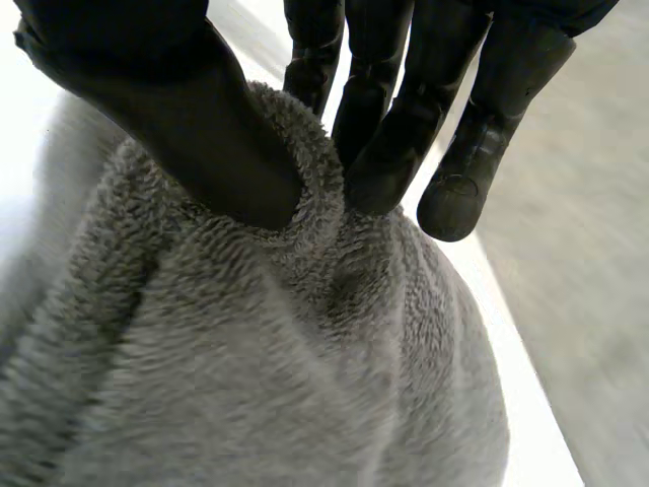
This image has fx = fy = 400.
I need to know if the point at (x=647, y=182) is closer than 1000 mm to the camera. Yes
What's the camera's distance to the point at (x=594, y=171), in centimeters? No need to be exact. Depth: 59 cm.
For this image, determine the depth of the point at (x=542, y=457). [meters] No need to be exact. Close to 0.44 m.
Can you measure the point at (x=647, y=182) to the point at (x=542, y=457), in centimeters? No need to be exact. roughly 39 cm
